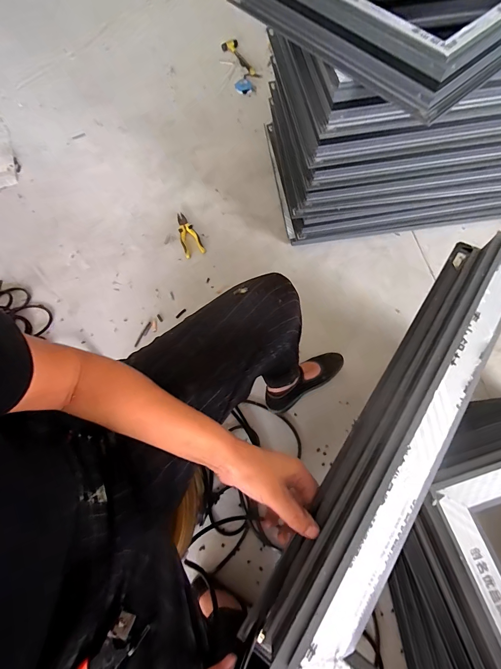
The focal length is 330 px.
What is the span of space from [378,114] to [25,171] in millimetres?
1278

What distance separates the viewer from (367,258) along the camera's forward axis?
1.132 m

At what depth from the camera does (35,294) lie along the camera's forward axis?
3.523ft

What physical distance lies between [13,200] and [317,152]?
1134 millimetres

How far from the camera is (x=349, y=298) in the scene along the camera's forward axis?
1.067 metres

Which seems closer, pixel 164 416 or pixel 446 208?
pixel 164 416

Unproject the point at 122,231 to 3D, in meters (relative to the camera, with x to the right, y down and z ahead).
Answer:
(-0.459, -0.370, 1.174)

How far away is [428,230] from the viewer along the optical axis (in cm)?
115.4

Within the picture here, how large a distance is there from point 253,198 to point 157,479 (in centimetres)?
103.0

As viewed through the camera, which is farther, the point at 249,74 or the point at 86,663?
the point at 249,74

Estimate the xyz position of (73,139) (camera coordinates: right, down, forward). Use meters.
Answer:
(-0.704, -0.775, 1.300)

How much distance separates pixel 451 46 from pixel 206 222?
0.831 metres

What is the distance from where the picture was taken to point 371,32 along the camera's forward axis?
600mm

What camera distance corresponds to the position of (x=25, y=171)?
1.244m

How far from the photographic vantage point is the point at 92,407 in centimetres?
37.7

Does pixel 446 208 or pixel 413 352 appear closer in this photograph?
pixel 413 352

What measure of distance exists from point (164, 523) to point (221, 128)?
135.5 centimetres

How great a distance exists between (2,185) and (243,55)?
1.203 m

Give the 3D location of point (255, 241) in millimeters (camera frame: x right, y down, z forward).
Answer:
(19, -330, 1166)

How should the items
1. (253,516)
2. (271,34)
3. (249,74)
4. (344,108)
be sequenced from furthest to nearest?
(249,74)
(271,34)
(253,516)
(344,108)

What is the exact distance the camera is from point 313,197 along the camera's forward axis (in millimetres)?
884

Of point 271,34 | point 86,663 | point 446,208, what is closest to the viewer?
point 86,663

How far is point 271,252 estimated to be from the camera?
3.711 feet
